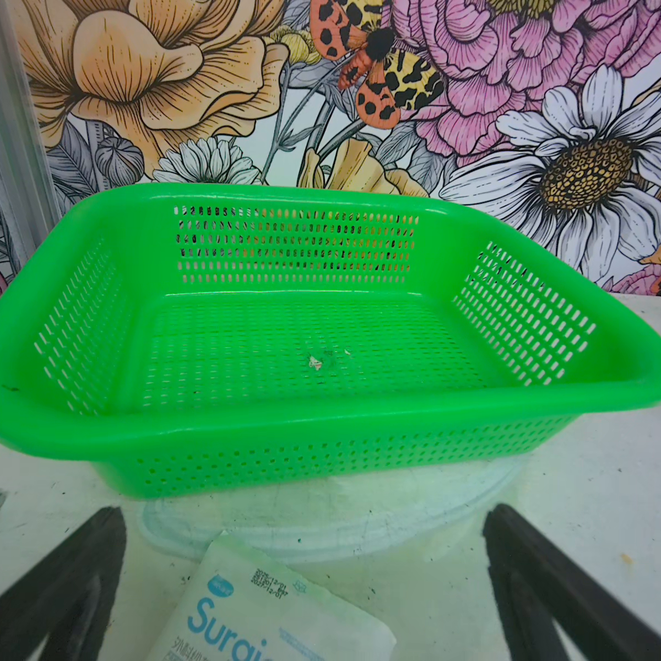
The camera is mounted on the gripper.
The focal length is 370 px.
As pictured, is the white-blue sachet to the right or the left of the gripper fingers?
Left.
Could the fingertips reach the green basket near (307, 422) only by traveling more than 4 cm in a straight line?
Yes.
To bring the white-blue sachet over to the green basket near (307, 422), does the robot need to move it down or up in the image?
Up.
